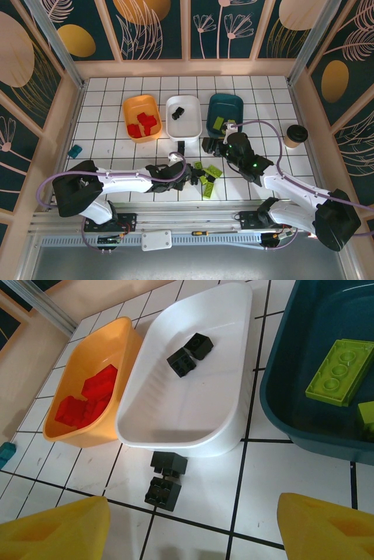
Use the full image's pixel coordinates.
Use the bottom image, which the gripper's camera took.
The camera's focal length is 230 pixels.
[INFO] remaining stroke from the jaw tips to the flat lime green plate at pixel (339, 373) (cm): 14.3
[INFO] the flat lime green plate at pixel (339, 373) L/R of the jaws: right
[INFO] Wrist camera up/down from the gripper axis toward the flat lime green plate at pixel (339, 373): up
